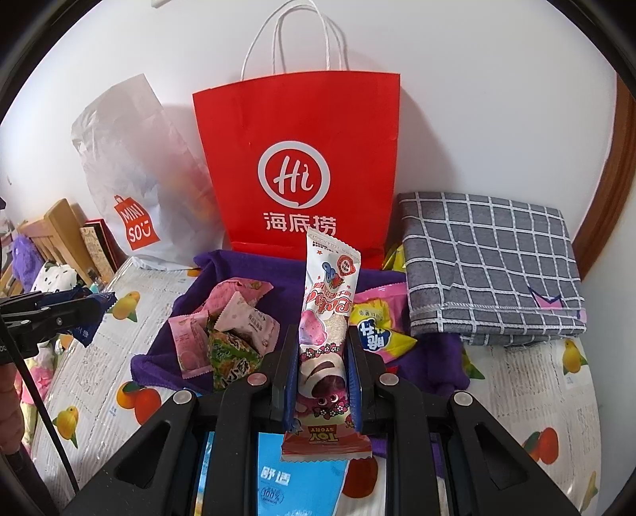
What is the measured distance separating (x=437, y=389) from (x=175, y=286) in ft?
1.278

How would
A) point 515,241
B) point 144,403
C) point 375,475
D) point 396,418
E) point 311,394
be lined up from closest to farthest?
point 396,418 < point 311,394 < point 375,475 < point 144,403 < point 515,241

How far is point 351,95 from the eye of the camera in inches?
7.28

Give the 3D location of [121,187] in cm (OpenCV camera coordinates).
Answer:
(-28.1, -11.5, 23.9)

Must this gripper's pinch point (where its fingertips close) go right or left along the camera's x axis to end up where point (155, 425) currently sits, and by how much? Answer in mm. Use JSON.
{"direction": "left", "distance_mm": 50}

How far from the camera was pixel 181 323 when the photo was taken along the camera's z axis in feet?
0.783

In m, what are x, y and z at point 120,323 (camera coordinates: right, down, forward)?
(-0.323, 0.086, 0.283)

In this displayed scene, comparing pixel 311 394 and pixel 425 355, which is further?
pixel 425 355

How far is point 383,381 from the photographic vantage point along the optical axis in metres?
0.076

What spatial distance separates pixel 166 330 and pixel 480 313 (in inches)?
14.55

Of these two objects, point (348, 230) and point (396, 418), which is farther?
point (348, 230)

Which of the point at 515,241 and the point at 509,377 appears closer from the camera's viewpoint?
the point at 509,377

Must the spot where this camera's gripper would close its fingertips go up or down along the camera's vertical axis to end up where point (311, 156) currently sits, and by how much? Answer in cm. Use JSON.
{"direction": "up", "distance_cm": 15.4}

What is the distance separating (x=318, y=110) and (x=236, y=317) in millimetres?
225

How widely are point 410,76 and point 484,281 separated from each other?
285 millimetres

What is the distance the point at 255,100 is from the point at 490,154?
0.334m

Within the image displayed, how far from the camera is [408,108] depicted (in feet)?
0.875

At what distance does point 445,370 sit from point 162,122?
17.99 inches

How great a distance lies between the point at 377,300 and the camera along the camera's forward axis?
9.97 inches

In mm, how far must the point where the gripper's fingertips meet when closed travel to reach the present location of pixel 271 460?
109

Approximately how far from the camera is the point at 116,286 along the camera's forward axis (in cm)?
34.4

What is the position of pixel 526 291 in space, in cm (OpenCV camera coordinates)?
(28.2, 3.1, 25.1)

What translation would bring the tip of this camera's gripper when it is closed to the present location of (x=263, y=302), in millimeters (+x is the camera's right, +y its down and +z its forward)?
(-80, 7, 187)

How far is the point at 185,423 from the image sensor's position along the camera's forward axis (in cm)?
5.2

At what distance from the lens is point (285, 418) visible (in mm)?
66

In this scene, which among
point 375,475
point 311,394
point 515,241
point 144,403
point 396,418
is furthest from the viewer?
point 515,241

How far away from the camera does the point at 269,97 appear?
194 mm
